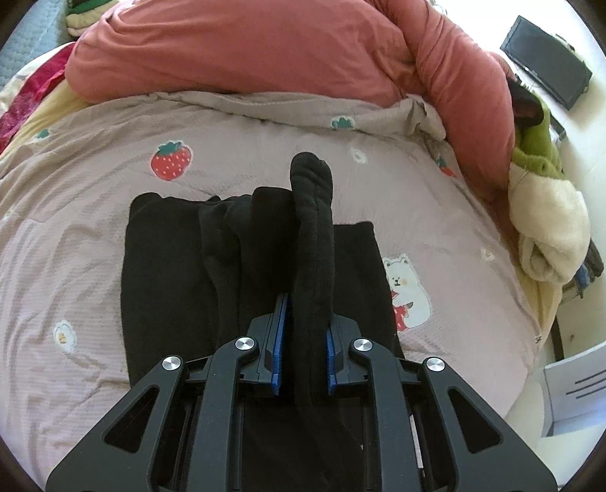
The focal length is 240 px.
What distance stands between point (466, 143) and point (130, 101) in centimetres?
63.3

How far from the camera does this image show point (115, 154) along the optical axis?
0.238 metres

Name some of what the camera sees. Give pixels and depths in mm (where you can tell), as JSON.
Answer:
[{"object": "rumpled salmon-pink duvet", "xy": [244, 46], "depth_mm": 245}, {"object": "soft black knit garment", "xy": [167, 274]}, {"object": "pink sheet", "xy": [70, 236]}, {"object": "lilac strawberry-print bedsheet", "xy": [70, 212]}]

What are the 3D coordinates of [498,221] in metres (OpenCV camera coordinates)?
(0.450, -0.054, 0.408)

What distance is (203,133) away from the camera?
0.293 m

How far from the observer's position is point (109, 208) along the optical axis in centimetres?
20.7

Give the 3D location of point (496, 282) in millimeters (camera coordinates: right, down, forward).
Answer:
(324, 63, 299)

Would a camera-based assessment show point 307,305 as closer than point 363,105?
Yes

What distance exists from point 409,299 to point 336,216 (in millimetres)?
130

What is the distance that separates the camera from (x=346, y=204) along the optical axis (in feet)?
0.959

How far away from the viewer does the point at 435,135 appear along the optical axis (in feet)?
1.249

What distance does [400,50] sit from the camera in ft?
1.014

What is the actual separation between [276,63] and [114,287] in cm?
35.7

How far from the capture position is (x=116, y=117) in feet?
0.853

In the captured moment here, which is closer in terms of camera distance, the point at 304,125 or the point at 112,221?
the point at 112,221

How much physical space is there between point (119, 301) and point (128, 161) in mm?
189

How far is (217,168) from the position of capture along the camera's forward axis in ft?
0.889

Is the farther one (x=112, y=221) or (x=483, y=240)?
(x=483, y=240)
